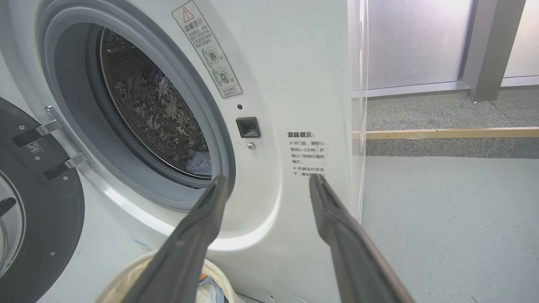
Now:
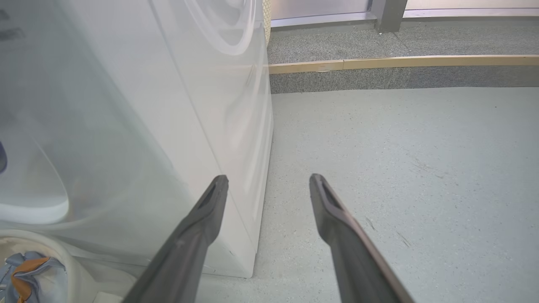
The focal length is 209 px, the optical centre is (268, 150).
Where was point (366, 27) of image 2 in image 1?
[459, 96]
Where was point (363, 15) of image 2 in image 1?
[454, 84]
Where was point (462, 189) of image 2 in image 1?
out of view
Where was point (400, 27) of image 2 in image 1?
[498, 95]
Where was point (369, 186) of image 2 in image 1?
[473, 263]
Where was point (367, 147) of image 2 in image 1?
[469, 220]
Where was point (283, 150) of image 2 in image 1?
[375, 212]
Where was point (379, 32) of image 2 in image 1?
[473, 100]
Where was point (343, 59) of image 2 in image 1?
[436, 129]
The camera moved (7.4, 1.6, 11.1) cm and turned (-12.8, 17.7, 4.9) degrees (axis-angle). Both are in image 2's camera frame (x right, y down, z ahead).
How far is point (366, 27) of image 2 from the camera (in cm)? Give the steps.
Match in image 1: (459, 96)
Lens distortion: too large to triangulate
Depth by eye ≈ 76.7 cm
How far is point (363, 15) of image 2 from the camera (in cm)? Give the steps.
Match in image 1: (454, 84)
Lens distortion: too large to triangulate
Depth by eye ≈ 77.9 cm
